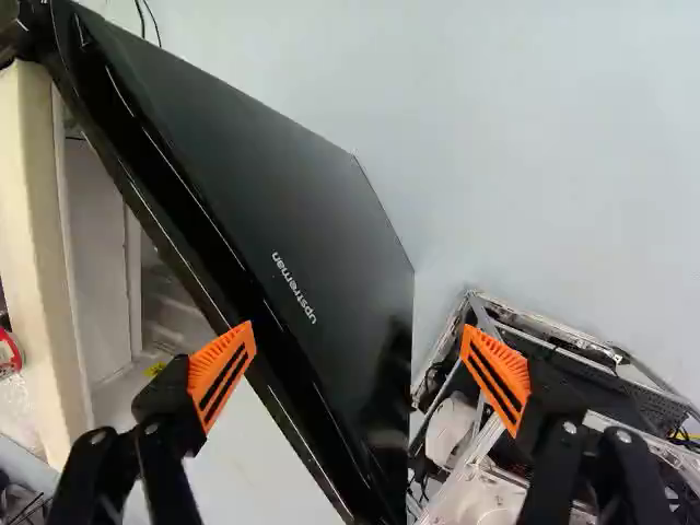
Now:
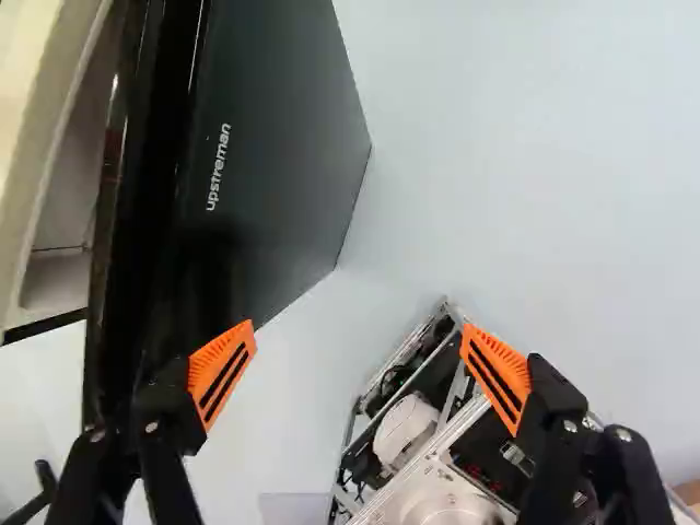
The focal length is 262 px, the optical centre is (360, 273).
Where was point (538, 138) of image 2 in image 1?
[528, 95]
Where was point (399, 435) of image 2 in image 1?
[445, 439]
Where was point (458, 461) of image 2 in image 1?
[500, 463]
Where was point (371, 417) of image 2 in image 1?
[424, 414]
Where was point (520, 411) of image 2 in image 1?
on the gripper
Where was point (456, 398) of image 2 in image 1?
[487, 404]
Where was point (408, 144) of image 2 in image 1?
[392, 146]
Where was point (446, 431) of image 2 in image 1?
[480, 441]
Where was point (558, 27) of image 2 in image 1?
out of view
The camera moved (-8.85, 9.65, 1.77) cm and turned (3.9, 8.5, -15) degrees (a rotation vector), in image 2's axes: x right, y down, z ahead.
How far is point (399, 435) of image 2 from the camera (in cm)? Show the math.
Same point in image 1: (445, 439)
Lens distortion: small
With the camera's turn undone = (445, 439) rotated by (-3.9, -8.5, 15) degrees = (359, 472)
Parallax in x = 359 - 399 = -40 px
Pixels from centre = 359 - 360 = -1 px
Depth = (focal length * move right - pixels from centre * move ahead) / parallax = (262 * (-8.85) - (-1) * 1.77) / (-40) = (-2318.7 - (-1.77)) / (-40) = -2316.93 / (-40) = 57.9 cm
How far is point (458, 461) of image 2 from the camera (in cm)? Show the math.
Same point in image 1: (500, 463)
Lens distortion: small
With the camera's turn undone = (500, 463) rotated by (-3.9, -8.5, 15) degrees = (405, 506)
Parallax in x = 405 - 458 = -53 px
Pixels from centre = 405 - 360 = 45 px
Depth = (focal length * move right - pixels from centre * move ahead) / parallax = (262 * (-8.85) - 45 * 1.77) / (-53) = (-2318.7 - 79.65) / (-53) = -2398.35 / (-53) = 45.3 cm
